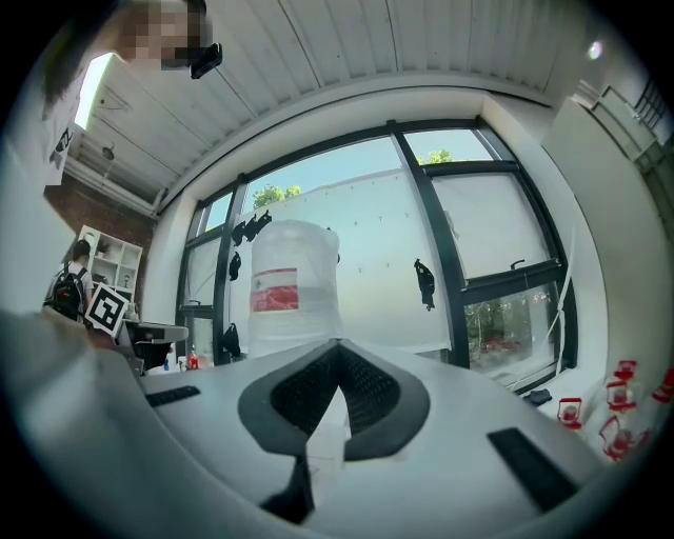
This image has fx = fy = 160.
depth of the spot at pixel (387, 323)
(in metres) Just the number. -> 0.858
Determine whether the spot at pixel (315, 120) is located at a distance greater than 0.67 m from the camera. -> Yes.
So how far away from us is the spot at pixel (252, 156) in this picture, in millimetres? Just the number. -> 1471
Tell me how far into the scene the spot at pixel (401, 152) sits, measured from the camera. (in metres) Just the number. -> 1.050
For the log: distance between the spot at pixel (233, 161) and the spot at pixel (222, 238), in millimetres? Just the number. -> 957
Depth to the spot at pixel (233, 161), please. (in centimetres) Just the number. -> 148.5
